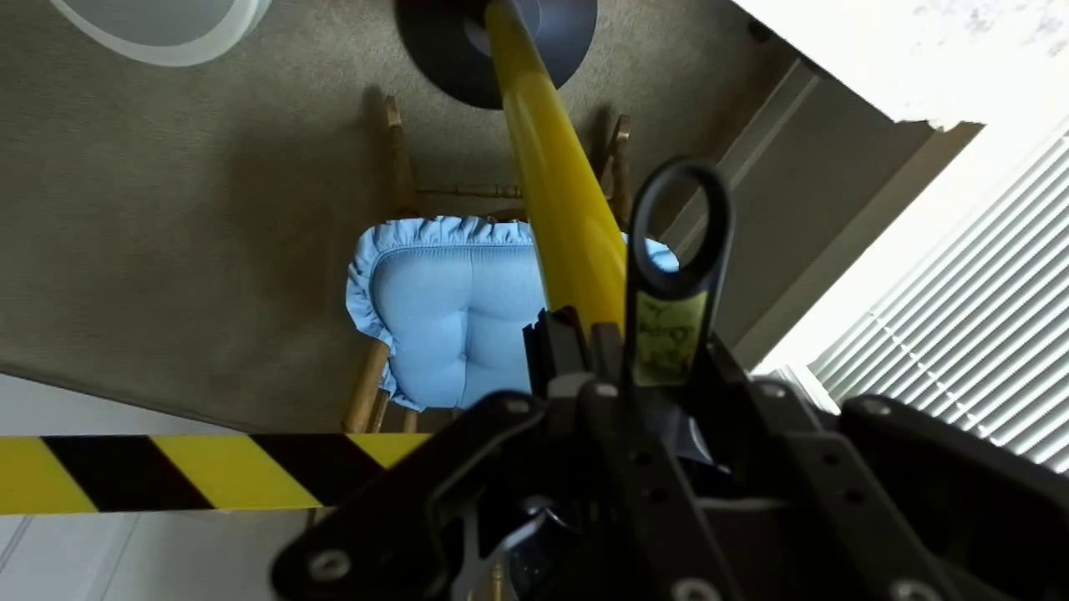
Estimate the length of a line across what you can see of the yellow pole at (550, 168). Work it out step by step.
True size ≈ 6.0 cm
Edges: (518, 176), (587, 159)
Size in the image = √((587 − 518)² + (176 − 159)²) = 71 px
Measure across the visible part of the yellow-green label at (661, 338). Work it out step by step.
True size ≈ 1.5 cm
Edges: (636, 337), (699, 340)
Size in the image = √((699 − 636)² + (340 − 337)²) = 63 px
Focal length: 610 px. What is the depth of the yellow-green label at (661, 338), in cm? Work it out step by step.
Distance from the camera = focal length × true size ÷ size in the image = 610 × 1.5 ÷ 63 = 14.5 cm
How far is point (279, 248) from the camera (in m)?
1.31
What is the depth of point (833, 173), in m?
1.06
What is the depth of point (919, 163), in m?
0.89
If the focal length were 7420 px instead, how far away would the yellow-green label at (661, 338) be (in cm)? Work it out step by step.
Distance from the camera = focal length × true size ÷ size in the image = 7420 × 1.5 ÷ 63 = 176.7 cm
